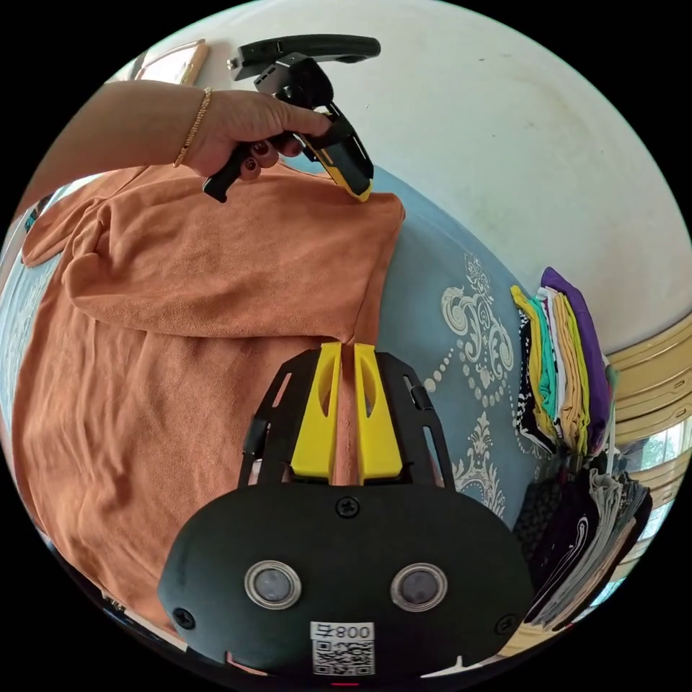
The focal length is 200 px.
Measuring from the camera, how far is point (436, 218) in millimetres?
474

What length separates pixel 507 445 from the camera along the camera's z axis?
1.168 feet

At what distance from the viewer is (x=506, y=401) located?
386mm

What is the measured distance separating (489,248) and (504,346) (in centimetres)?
40.3

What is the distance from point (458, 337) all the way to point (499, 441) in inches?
10.04

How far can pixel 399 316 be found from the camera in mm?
330

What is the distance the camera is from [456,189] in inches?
17.86

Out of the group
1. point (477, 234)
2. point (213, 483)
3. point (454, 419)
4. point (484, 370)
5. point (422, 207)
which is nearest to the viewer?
point (213, 483)

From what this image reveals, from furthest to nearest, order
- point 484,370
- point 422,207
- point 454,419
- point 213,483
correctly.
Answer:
1. point 422,207
2. point 484,370
3. point 454,419
4. point 213,483

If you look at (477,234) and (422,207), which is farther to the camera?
(477,234)

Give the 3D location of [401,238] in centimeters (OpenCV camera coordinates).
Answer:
(11.5, -24.1, 38.6)

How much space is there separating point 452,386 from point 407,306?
16.3cm

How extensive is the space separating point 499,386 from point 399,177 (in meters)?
0.66

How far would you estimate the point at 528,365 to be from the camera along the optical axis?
428 millimetres

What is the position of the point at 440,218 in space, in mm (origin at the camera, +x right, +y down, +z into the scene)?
(273, -391, 484)

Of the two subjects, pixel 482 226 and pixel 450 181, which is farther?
pixel 482 226

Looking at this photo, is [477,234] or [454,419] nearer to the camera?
[454,419]

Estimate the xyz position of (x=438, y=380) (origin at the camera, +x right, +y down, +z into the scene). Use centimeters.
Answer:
(15.5, 4.9, 32.5)

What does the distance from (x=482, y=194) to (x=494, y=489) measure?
794 mm

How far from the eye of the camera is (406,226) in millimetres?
406

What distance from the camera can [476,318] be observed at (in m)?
0.41

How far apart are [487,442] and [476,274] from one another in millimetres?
425

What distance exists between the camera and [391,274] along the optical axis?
34.9 centimetres
